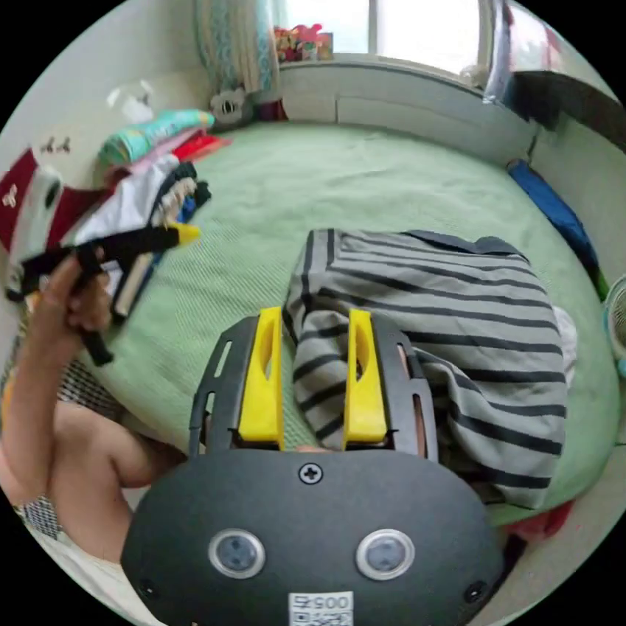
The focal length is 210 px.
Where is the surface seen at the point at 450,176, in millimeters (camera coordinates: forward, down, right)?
(532, -481, 474)

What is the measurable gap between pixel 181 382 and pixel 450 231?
537 mm

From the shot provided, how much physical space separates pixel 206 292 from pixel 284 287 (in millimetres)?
129

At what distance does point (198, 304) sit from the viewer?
29.6 centimetres

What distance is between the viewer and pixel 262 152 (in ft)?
2.125

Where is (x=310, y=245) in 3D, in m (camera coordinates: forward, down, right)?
(0.328, -0.111, -0.004)

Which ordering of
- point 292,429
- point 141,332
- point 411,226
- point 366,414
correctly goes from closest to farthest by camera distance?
point 366,414
point 292,429
point 141,332
point 411,226

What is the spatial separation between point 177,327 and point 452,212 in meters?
0.609

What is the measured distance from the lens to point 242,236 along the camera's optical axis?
1.192 ft

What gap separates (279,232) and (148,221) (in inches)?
10.39

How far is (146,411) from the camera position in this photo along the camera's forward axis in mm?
212

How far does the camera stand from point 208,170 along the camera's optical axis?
606 millimetres

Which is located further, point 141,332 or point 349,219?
point 349,219

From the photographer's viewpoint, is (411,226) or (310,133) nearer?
(411,226)

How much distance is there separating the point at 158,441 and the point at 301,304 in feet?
0.875

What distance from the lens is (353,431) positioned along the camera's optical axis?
0.059m

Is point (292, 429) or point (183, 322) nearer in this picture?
point (292, 429)

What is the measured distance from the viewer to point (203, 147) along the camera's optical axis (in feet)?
2.329

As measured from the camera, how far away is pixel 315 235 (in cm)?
34.0

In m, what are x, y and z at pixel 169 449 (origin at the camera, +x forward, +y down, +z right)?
(0.189, 0.170, -0.184)

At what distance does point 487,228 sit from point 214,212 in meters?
0.647

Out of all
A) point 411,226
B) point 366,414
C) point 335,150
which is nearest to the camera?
point 366,414

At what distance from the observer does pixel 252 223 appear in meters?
0.380
